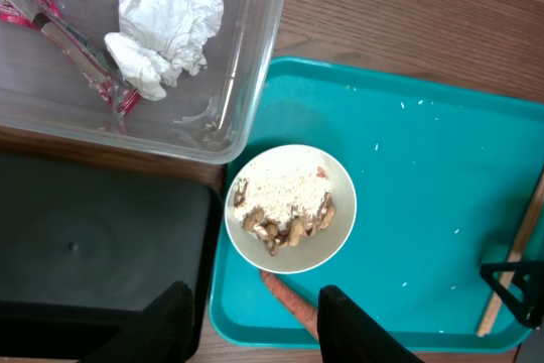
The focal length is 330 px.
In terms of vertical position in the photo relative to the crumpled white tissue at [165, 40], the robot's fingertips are further down.
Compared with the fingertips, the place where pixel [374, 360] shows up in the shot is lower.
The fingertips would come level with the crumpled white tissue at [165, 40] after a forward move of 20.5 cm.
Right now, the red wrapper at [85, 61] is 20.9 cm from the gripper tips.
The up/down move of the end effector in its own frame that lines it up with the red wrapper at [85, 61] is 4.9 cm up.
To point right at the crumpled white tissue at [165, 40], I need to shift 7.1 cm left and 5.9 cm up.
